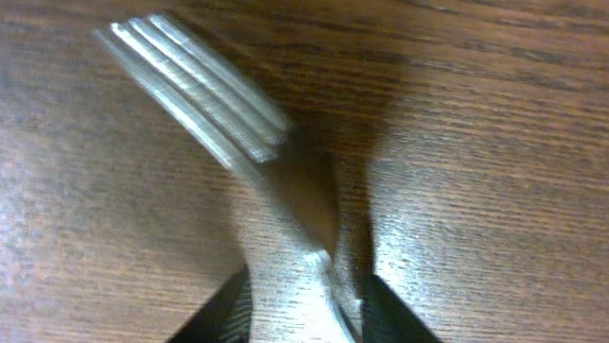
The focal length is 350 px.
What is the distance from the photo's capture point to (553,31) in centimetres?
7.3

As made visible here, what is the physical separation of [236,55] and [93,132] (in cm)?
3.8

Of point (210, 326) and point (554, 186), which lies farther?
point (554, 186)

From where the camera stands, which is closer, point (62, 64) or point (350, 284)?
point (62, 64)

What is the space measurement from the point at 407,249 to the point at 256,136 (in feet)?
0.170

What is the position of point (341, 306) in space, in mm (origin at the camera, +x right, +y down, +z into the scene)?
(11, 40, 103)

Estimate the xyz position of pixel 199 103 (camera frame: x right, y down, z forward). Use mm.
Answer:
(-23, -15, 76)

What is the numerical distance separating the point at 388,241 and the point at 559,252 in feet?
0.163

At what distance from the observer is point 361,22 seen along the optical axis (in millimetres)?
71

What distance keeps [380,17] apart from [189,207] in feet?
0.208

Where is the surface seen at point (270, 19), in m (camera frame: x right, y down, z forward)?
(-0.007, -0.031, 0.070)

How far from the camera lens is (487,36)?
0.073 m

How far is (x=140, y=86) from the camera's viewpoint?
0.075 meters

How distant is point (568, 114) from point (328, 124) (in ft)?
0.187

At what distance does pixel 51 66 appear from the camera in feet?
0.237

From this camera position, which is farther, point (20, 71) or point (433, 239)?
point (433, 239)

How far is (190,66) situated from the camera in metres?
0.073

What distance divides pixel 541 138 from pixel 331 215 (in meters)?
0.054

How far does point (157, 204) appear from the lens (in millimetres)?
87

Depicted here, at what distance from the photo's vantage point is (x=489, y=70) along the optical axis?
7.6 cm

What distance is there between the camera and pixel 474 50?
2.91 inches
